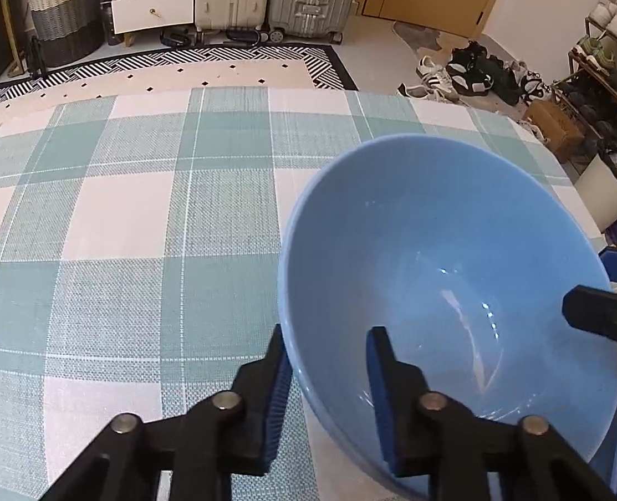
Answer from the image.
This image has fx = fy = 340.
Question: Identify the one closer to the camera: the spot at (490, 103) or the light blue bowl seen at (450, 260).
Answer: The light blue bowl seen at (450, 260)

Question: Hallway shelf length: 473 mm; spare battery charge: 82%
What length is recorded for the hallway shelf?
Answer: The hallway shelf's recorded length is 473 mm.

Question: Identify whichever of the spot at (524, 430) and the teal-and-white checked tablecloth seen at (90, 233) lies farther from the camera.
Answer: The teal-and-white checked tablecloth seen at (90, 233)

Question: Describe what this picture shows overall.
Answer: A robot gripper with dark jaws is holding or reaching around the rim of a light blue bowl, above a table with a checked cloth. Behind the table is a floor with a patterned rug, suitcases and a number of shoes near a rack.

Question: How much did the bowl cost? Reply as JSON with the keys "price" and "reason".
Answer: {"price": null, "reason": "The photo doesn't show what the bowl cost, so I can't tell."}

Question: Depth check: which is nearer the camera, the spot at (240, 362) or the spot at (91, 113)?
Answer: The spot at (240, 362)

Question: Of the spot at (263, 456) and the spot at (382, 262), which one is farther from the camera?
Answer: The spot at (382, 262)

